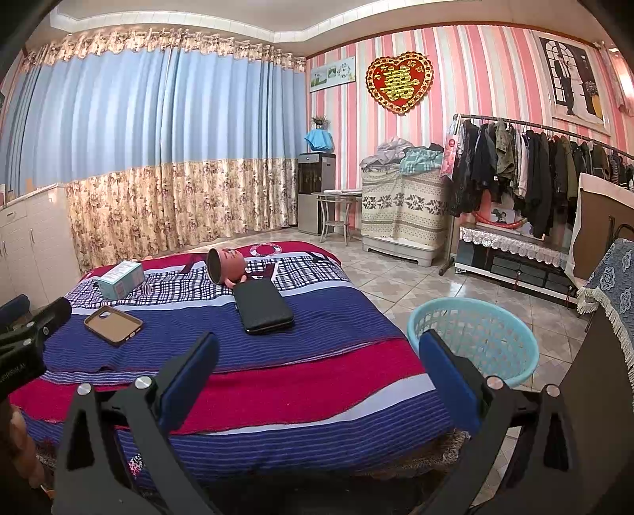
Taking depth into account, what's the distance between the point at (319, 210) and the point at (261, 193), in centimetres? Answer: Roughly 75.3cm.
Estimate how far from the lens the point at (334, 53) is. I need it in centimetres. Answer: Looks like 241.6cm.
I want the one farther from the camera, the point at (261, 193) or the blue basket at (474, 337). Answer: Looks like the point at (261, 193).
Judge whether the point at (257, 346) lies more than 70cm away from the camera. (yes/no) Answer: No
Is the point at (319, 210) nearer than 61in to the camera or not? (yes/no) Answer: No
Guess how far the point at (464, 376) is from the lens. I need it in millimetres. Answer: The depth is 69mm.
